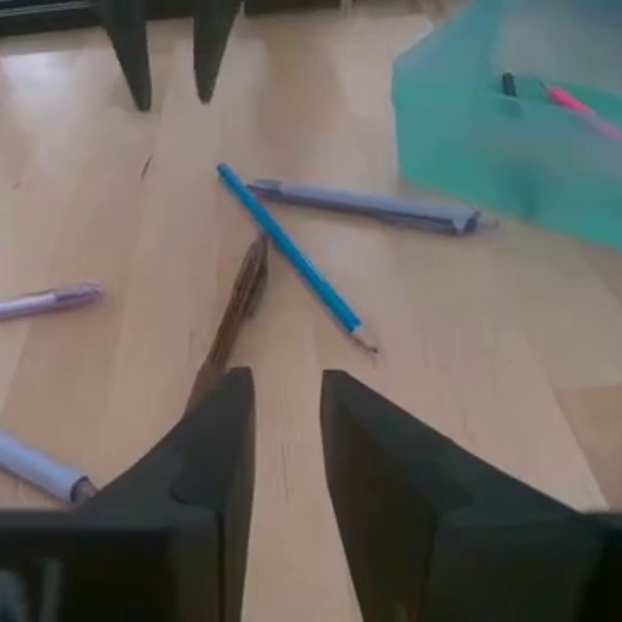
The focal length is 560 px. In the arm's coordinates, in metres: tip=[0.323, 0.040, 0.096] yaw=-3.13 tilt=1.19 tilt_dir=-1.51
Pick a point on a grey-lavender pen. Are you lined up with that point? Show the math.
Grey-lavender pen: pixel (365, 204)
Going straight down, the gripper lands at: (309, 609)
Gap right in the image ≈ 0.050 m
Gap up in the image ≈ 0.206 m
Image right, in the arm's axes = (cos(yaw), sin(yaw)) = (cos(-3.13), sin(-3.13)) = (-1.000, -0.012)
Image up, in the arm's axes = (-sin(yaw), cos(yaw)) = (0.012, -1.000)
Move = gap right * image right + gap up * image up = 0.050 * (-1.000, -0.012) + 0.206 * (0.012, -1.000) = (-0.048, -0.207) m
Goal = tip + move = (0.323, 0.040) + (-0.048, -0.207) = (0.275, -0.167) m
Length of the move = sqrt((-0.048)^2 + (-0.207)^2) = 0.212 m
Lined up (within 0.02 m)? 0.212 >= 0.02, so no
